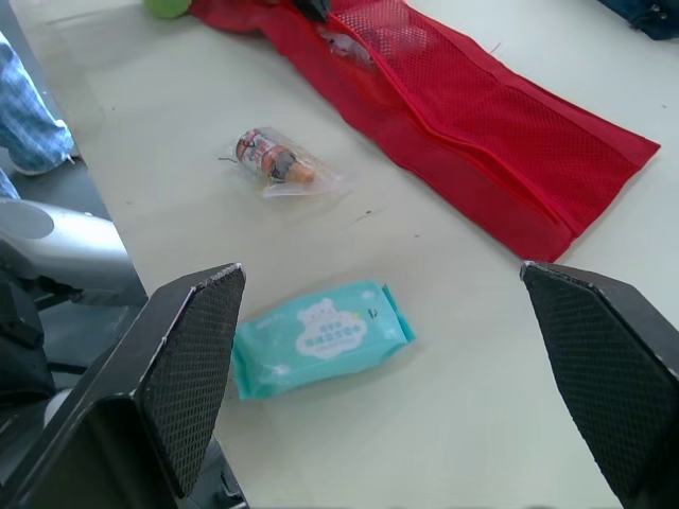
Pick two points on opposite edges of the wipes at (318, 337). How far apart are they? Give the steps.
True size ≈ 4.8 cm
Edges: (307, 295), (330, 378)
Size in the image = √((330 - 307)² + (378 - 295)²) = 86 px
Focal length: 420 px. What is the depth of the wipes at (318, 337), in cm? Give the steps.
Distance = focal length × true size / size in the image = 420 × 4.8 / 86 = 23.4 cm
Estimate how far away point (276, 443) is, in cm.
21.9
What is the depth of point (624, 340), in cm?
6.6
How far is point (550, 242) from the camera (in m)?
0.292
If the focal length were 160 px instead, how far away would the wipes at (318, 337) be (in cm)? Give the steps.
Distance = focal length × true size / size in the image = 160 × 4.8 / 86 = 8.9 cm
